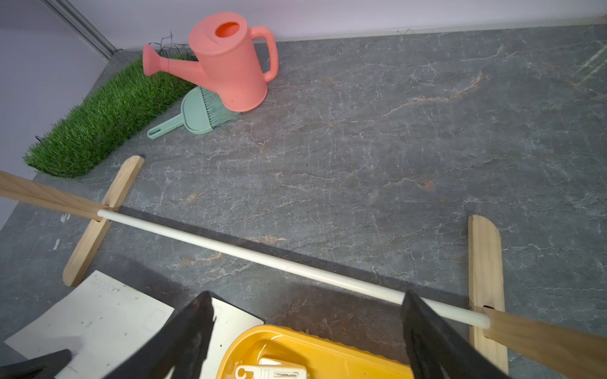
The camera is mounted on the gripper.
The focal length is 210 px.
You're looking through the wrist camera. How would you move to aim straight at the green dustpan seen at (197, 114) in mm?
224 to the left, 13 up
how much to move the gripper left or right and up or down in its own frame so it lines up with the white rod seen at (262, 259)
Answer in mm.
59 to the left, 126 down
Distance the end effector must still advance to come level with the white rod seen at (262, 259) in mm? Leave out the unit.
153
